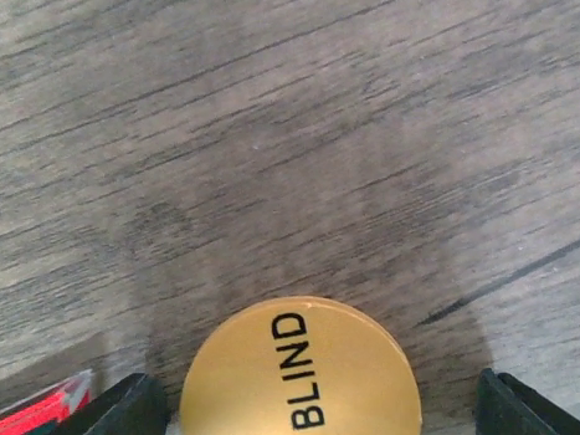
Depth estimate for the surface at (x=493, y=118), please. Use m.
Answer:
0.089
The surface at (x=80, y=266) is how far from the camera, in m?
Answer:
0.096
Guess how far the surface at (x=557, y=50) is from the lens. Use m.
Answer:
0.088
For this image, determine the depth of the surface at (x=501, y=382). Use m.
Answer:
0.083
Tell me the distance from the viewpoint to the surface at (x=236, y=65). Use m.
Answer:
0.091
